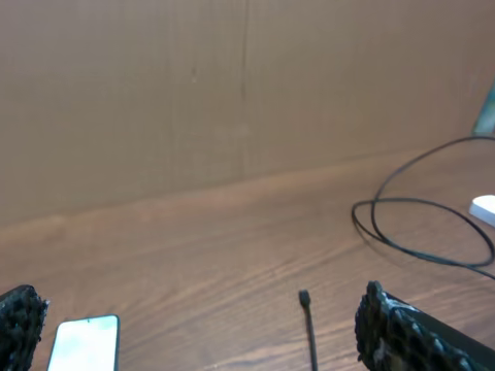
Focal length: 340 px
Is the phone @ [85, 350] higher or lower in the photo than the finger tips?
Lower
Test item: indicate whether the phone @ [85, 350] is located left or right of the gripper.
Left
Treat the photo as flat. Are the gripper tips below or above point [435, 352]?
Above
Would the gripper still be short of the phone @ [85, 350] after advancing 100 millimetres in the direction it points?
Yes
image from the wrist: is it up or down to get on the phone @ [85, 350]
Down
